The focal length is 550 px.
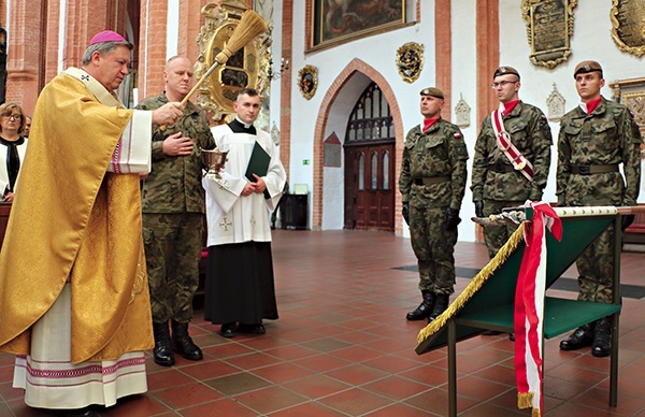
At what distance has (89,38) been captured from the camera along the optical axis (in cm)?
961

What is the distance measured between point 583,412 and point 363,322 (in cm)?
197

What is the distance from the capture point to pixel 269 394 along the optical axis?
2619mm

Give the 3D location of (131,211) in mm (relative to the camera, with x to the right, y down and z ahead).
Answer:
(-833, 12, 2395)

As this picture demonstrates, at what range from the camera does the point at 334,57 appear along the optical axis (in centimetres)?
1548

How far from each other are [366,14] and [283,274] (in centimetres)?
1011

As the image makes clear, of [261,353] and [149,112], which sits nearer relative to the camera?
[149,112]

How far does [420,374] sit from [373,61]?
41.1ft

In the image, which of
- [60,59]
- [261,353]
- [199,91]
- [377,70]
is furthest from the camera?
[377,70]

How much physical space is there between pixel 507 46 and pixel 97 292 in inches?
447

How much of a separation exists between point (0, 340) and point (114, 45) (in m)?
1.36

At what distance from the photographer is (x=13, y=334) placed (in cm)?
228

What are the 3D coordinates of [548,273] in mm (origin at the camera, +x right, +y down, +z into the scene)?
(1038, 298, 2516)

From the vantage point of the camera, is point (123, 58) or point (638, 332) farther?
point (638, 332)

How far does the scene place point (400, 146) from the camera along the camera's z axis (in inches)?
548

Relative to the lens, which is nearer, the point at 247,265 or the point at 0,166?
the point at 247,265

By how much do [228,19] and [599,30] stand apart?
774 centimetres

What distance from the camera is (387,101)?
14789mm

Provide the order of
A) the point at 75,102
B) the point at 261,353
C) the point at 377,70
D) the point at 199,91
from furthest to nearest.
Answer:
the point at 377,70
the point at 199,91
the point at 261,353
the point at 75,102

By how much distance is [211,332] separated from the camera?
12.8 feet

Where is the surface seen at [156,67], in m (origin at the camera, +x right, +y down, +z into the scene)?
(-1.94, -1.65, 6.41)

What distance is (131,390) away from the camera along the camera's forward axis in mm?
2479

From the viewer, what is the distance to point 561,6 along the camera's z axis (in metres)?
10.9
